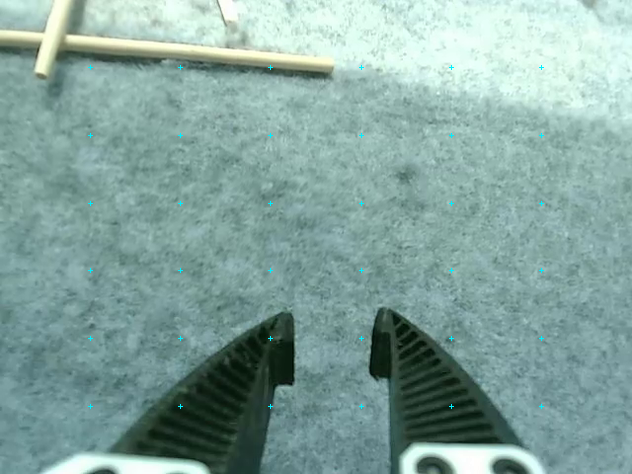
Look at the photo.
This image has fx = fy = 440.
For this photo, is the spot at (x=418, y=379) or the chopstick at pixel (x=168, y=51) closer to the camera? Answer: the spot at (x=418, y=379)
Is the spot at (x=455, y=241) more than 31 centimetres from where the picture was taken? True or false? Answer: false
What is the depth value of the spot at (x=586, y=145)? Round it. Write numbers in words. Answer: twenty-one centimetres
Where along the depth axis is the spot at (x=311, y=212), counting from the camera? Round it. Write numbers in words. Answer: seventeen centimetres
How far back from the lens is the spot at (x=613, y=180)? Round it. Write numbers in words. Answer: twenty-one centimetres
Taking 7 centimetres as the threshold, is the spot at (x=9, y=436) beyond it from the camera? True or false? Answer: true
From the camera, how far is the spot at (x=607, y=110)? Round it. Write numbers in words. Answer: twenty-two centimetres
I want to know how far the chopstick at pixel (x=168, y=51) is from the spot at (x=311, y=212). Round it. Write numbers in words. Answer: nine centimetres
